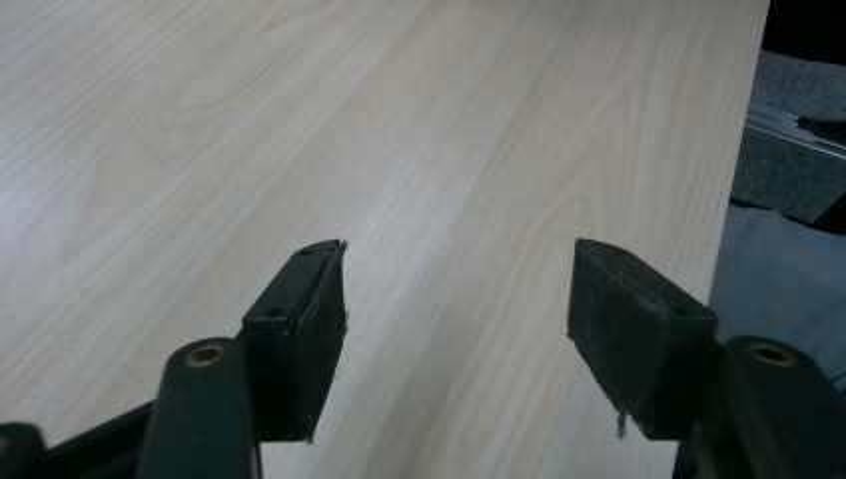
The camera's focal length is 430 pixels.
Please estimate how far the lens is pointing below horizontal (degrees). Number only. 62
